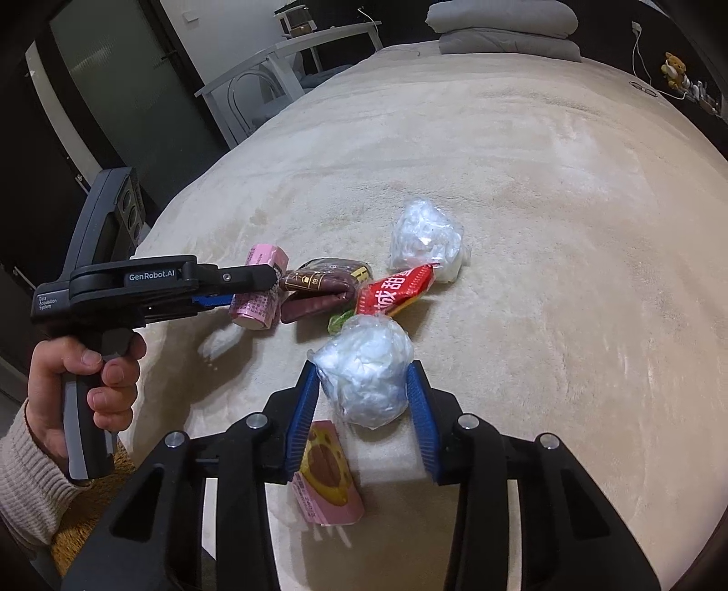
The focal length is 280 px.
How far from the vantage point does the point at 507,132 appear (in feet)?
0.83

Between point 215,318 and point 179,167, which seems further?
point 179,167

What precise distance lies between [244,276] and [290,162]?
0.25m

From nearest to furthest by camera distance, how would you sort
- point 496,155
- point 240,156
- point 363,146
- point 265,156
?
point 496,155, point 363,146, point 265,156, point 240,156

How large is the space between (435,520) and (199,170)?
5.409 feet

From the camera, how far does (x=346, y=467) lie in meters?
0.13

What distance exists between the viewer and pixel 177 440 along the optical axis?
0.06m

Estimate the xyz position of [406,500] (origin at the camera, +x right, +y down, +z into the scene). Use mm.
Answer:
(25, 107, 121)

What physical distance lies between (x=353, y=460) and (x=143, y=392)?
0.24 meters

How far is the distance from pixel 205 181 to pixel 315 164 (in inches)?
10.99

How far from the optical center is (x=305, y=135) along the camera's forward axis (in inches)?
15.99

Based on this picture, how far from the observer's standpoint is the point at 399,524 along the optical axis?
11.4 cm

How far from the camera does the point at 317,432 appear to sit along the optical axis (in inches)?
5.27

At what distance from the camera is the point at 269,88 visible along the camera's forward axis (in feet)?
4.22

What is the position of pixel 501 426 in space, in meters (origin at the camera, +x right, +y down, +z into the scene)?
(0.072, 0.064, 0.120)

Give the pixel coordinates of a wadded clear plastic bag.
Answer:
[366,373]

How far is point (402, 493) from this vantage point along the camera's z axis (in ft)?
0.41

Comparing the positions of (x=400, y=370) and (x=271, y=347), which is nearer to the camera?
(x=400, y=370)
